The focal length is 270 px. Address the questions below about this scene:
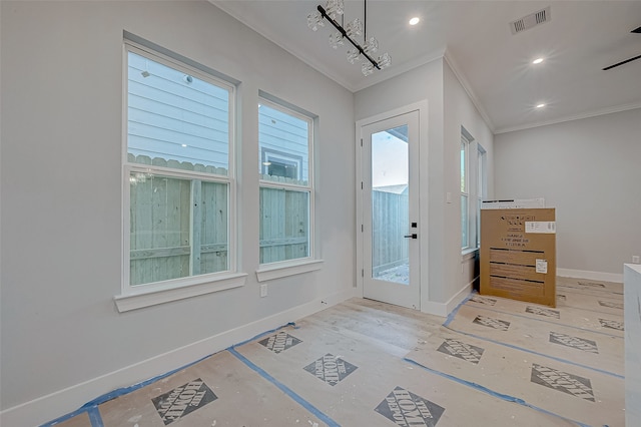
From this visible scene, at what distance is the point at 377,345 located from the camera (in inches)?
88.4

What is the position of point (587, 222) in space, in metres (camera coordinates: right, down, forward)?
(4.62, 0.15, 4.59)

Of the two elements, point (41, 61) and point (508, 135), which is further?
point (508, 135)

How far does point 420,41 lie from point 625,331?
9.19 feet

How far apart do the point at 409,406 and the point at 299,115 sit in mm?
2822

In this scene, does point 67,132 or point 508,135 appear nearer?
point 67,132

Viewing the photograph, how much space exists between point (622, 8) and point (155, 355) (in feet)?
15.4

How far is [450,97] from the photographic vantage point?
10.2ft

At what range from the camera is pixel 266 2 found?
87.8 inches

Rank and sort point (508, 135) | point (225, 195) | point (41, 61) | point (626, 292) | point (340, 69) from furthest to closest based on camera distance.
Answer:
point (508, 135), point (340, 69), point (225, 195), point (41, 61), point (626, 292)

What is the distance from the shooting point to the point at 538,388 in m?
1.67

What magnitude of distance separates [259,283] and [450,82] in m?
3.08

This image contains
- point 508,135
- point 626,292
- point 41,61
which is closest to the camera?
point 626,292

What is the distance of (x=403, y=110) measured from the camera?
10.4ft

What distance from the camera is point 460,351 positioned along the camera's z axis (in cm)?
213

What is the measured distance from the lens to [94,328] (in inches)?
62.2

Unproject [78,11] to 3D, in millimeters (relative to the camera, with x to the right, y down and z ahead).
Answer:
(-1418, -1183, 1555)

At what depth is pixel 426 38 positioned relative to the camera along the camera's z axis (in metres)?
2.69

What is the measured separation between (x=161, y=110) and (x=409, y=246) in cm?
279

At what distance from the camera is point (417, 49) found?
2.86 metres

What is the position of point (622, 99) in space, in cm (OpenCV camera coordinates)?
(465, -175, 408)

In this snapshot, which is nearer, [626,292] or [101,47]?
[626,292]

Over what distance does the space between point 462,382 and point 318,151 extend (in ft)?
8.22
